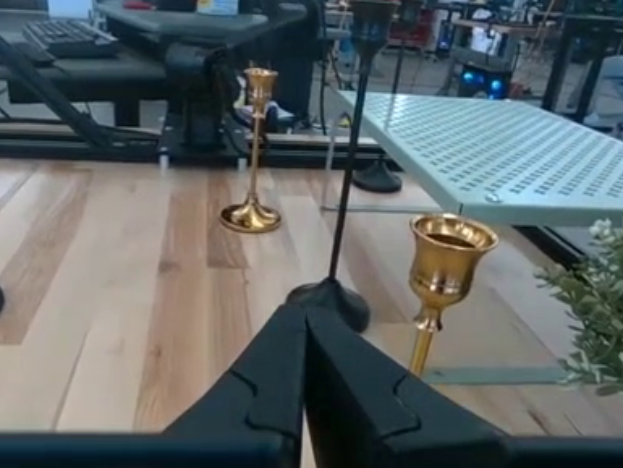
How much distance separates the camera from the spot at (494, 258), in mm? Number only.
562
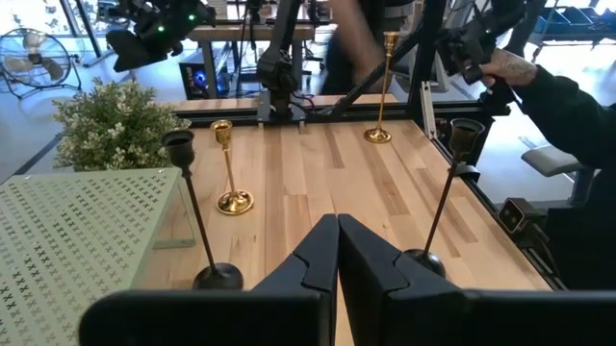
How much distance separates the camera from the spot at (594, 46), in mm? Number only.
3750
